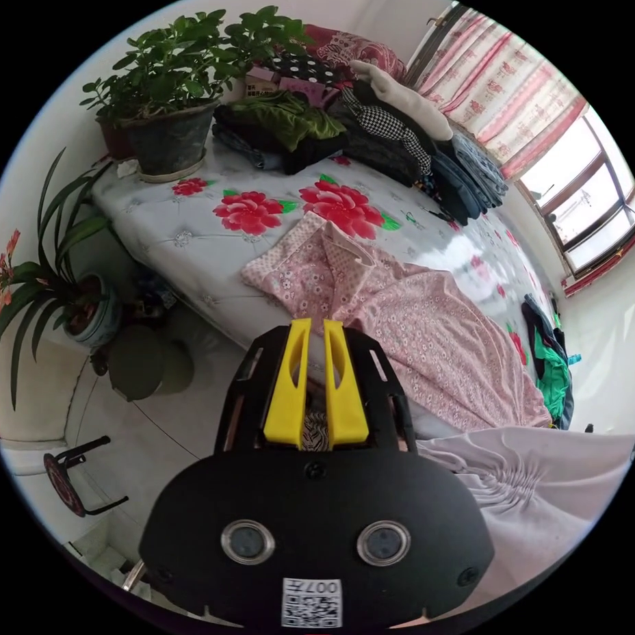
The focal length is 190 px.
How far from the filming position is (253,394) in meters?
0.073

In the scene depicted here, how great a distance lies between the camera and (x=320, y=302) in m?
0.273

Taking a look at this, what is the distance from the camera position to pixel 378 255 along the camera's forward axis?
33.7cm

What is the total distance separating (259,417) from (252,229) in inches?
12.03

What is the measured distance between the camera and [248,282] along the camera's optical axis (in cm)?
25.2

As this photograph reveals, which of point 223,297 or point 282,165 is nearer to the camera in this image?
point 223,297

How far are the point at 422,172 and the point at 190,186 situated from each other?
0.710 meters

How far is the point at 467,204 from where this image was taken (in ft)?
1.686

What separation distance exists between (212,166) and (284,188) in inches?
7.82

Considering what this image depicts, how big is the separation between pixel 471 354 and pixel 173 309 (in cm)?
121.3

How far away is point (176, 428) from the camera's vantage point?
740 mm

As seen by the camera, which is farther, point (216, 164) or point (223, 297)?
point (216, 164)

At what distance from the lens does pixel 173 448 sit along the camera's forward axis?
0.693 metres

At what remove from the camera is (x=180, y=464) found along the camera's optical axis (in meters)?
0.670

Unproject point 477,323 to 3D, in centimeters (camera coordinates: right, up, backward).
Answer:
(37.3, -1.2, -35.7)

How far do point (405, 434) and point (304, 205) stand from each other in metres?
0.401

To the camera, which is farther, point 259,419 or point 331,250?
point 331,250

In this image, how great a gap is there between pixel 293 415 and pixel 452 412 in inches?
14.05

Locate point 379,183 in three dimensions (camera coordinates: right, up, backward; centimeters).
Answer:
(18.3, 40.1, -48.2)

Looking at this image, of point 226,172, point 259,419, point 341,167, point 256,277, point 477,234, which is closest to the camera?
point 259,419

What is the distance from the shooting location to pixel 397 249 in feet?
1.254

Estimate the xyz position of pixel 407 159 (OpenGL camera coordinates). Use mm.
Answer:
(291, 517, -466)

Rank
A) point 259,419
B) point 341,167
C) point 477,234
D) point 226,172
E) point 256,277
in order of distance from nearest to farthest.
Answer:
point 259,419 < point 256,277 < point 226,172 < point 341,167 < point 477,234
